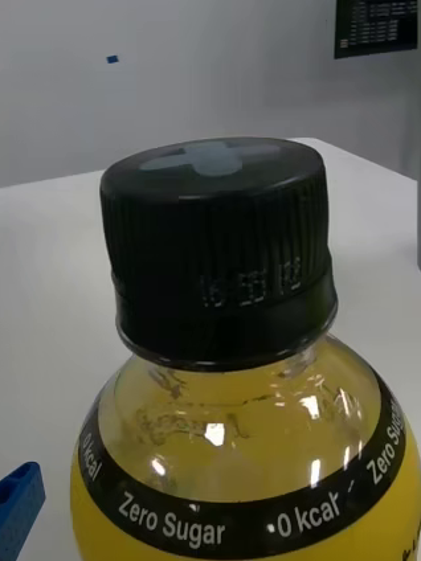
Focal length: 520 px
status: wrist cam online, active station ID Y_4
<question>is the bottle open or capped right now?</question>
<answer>Capped</answer>
<question>Does the gap between the lens and the spot at pixel [289, 524] exceed 40mm? Return a boolean.</question>
<answer>True</answer>
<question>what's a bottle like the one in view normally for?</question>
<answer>It's for holding and carrying a drink.</answer>
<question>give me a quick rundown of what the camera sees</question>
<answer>A clear bottle of yellow drink with a black cap fills most of the view, in front of a white tabletop. Behind it is a pale wall with a small blue mark, and a dark panel with light markings at the top right. Part of a blue gripper finger shows at the lower left.</answer>
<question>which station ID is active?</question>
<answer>The active station ID is Y_4.</answer>
